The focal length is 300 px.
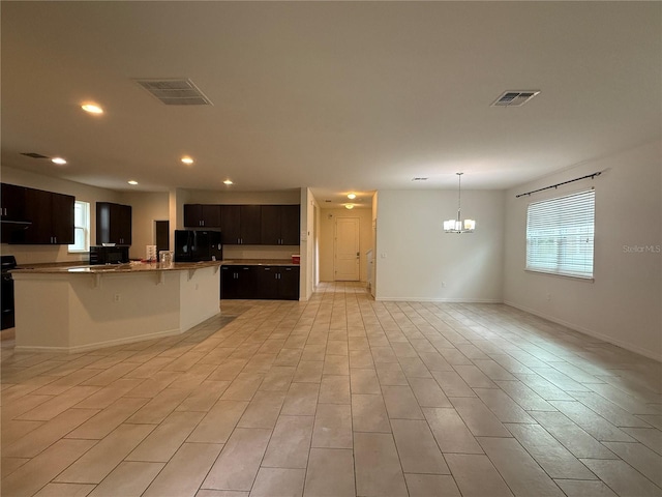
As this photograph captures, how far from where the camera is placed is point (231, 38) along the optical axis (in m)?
1.93

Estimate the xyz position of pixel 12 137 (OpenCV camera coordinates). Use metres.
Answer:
(-4.00, -1.40, 3.81)

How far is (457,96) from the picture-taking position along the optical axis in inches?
104

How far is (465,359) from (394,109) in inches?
114

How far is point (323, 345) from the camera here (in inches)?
159

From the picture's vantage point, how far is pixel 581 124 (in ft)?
10.6

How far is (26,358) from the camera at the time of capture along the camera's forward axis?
3.48 m

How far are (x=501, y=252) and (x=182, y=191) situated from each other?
8.01 meters

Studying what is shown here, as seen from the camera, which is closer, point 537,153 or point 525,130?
point 525,130

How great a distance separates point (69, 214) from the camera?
625 centimetres

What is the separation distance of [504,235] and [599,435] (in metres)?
5.79

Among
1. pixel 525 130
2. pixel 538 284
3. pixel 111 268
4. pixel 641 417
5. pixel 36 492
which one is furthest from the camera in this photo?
pixel 538 284

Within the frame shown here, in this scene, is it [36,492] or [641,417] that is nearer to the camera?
[36,492]

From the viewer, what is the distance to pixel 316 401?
2.59 meters

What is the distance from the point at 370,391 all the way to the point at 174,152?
4.16 meters

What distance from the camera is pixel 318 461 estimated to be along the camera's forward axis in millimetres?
1865

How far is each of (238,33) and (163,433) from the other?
2704 millimetres

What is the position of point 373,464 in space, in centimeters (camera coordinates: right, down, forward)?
(26, 131, 184)

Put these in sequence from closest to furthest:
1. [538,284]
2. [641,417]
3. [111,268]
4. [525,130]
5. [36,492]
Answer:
[36,492] → [641,417] → [525,130] → [111,268] → [538,284]

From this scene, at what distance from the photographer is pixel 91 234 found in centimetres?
709

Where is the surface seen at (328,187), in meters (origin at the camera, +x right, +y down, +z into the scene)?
(-0.06, -1.40, 7.02)

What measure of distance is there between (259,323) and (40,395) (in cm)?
284
